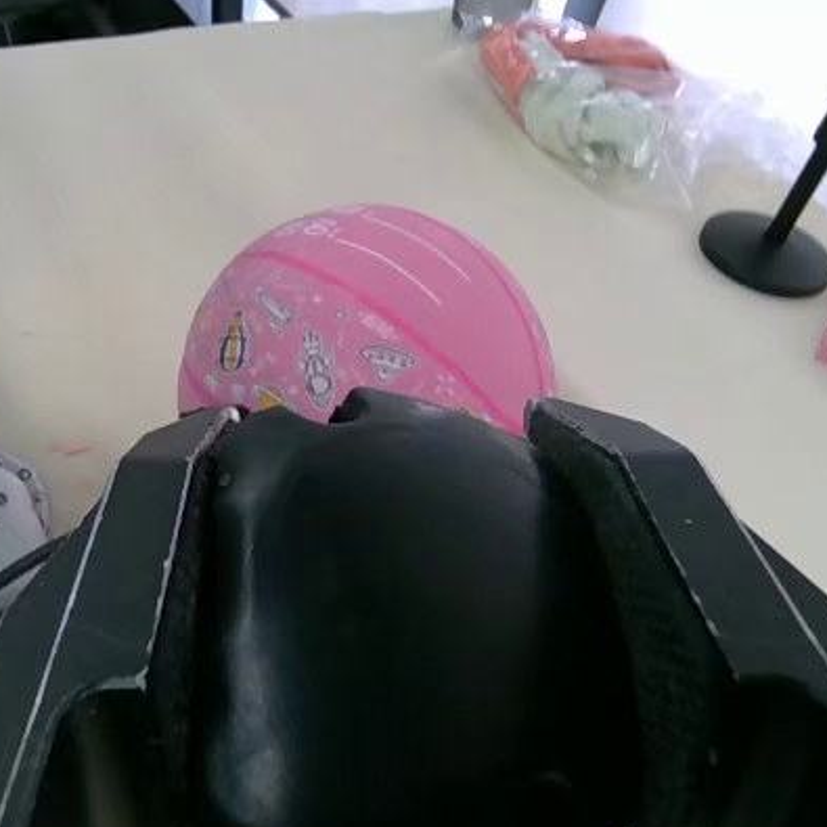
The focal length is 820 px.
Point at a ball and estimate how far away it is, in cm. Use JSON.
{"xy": [375, 296], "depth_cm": 32.9}
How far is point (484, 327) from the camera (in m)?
0.337
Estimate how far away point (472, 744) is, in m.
0.064
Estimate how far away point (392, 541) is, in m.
0.070
